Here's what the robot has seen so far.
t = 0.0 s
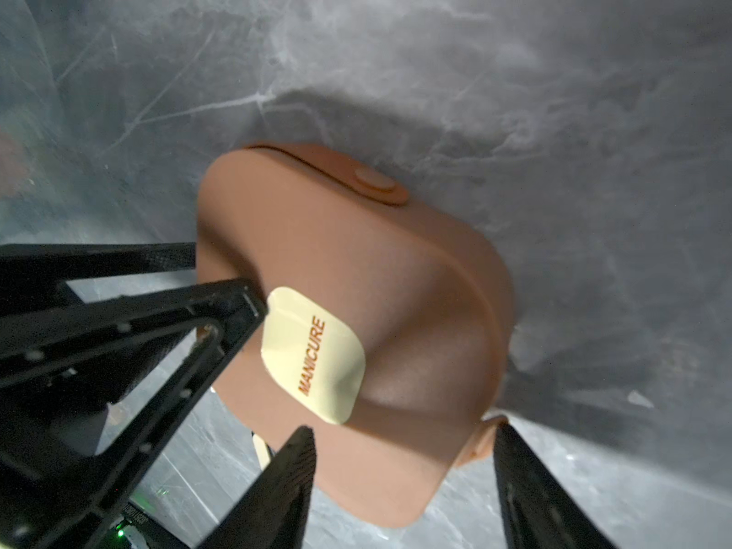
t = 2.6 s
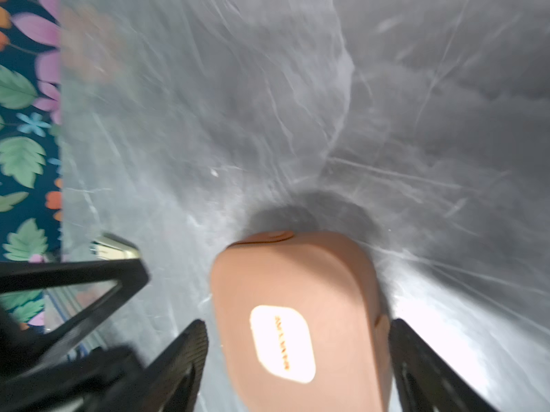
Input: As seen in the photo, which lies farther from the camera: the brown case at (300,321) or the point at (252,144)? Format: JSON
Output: {"estimate": "point at (252,144)"}
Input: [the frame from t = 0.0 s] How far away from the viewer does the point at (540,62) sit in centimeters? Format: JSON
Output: {"estimate_cm": 7.0}
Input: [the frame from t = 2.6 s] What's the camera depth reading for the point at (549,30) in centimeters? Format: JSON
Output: {"estimate_cm": 7.9}
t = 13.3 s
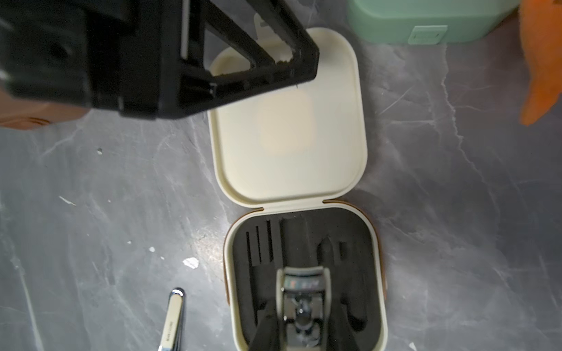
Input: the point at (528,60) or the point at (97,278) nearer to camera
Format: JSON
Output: {"estimate": "point at (528,60)"}
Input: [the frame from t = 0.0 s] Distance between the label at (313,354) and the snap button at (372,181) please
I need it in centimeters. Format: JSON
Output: {"estimate_cm": 5.2}
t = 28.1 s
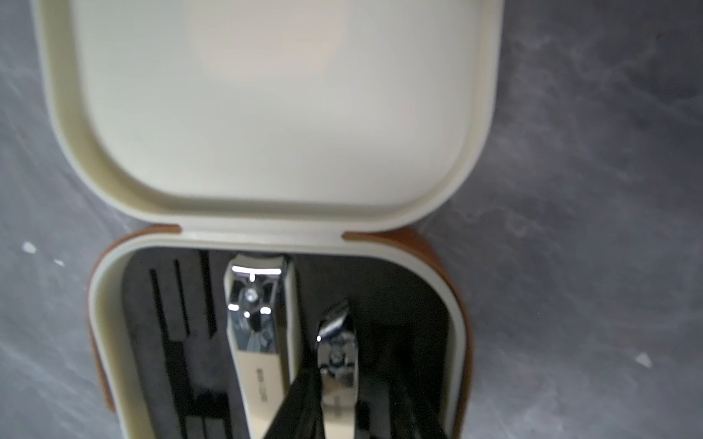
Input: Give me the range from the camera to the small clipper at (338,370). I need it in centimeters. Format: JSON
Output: {"estimate_cm": 8.6}
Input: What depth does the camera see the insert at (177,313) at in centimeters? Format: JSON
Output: {"estimate_cm": 8.4}
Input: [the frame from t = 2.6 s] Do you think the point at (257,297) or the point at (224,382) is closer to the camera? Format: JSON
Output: {"estimate": "point at (257,297)"}
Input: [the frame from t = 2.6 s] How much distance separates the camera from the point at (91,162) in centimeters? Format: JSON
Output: {"estimate_cm": 28.9}
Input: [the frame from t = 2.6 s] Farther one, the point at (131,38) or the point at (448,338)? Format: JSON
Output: {"estimate": "point at (131,38)"}
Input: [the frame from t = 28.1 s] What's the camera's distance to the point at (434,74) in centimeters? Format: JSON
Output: {"estimate_cm": 7.3}
